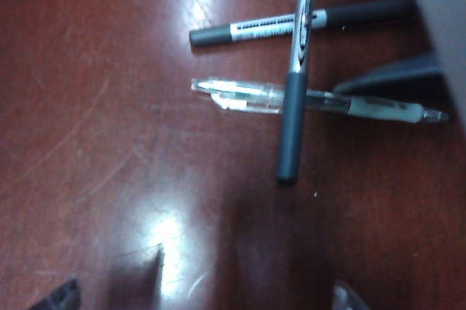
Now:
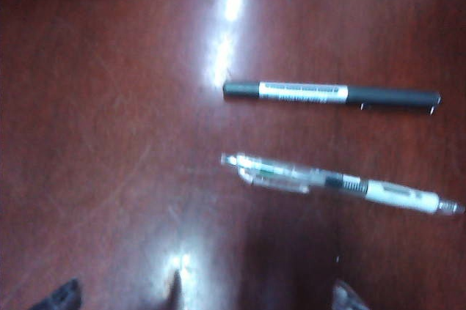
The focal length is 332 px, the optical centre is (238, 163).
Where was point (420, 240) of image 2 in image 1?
[401, 173]
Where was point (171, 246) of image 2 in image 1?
[138, 190]
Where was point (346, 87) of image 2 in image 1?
[324, 11]
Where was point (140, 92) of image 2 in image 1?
[94, 19]
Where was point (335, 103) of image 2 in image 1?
[315, 30]
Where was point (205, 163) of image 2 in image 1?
[173, 99]
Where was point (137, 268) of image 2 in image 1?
[102, 213]
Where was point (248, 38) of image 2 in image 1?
out of view
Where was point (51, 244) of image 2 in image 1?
[3, 190]
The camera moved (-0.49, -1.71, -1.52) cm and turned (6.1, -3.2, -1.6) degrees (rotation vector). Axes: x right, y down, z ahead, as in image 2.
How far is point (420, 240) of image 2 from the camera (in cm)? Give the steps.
Match in image 1: (401, 173)
Lens distortion: small
Without the rotation = (401, 173) rotated by (-6.1, 3.2, 1.6) degrees = (426, 214)
Disparity in y = 214 − 240 = -26 px
Pixels from centre = 214 − 163 = 51 px
Depth = (focal length × move down − pixels from centre × move ahead) ÷ disparity = (332 × (-1.71) − 51 × (-1.52)) ÷ (-26) = (-567.72 − (-77.52)) ÷ (-26) = -490.2 ÷ (-26) = 18.9 cm
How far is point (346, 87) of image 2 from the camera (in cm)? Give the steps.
Match in image 1: (324, 11)
Lens distortion: small
Without the rotation = (324, 11) rotated by (-6.1, 3.2, 1.6) degrees = (344, 52)
Disparity in y = 52 − 87 = -35 px
Pixels from centre = 52 − 163 = -111 px
Depth = (focal length × move down − pixels from centre × move ahead) ÷ disparity = (332 × (-1.71) − (-111) × (-1.52)) ÷ (-35) = (-567.72 − 168.72) ÷ (-35) = -736.44 ÷ (-35) = 21.0 cm
